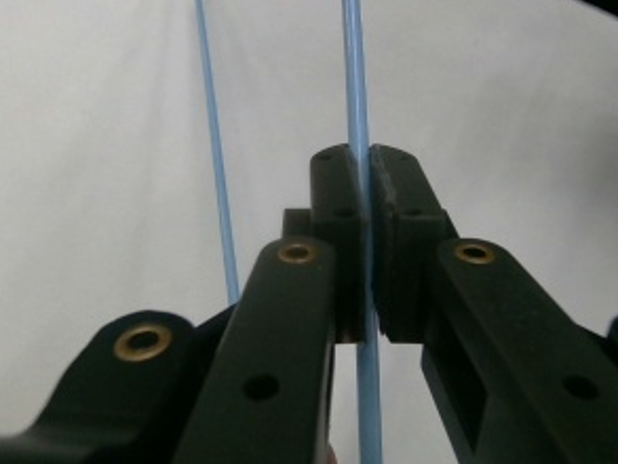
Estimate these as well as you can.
[request] In this image, is the spot at [68, 302] over 10 cm away from the camera? Return a boolean.
[reply] true
[request] how far away is the spot at [273, 47] from the camera in this shot
[reply] approximately 30.2 cm
[request] I want to know how far the spot at [323, 110] is from the camera.
[reply] approximately 28.3 cm
[request] What's the depth of the spot at [197, 195] in this frame?
[reply] approximately 24.5 cm
[request] Could you estimate how far the spot at [1, 315] is from the camera?
[reply] approximately 20.6 cm
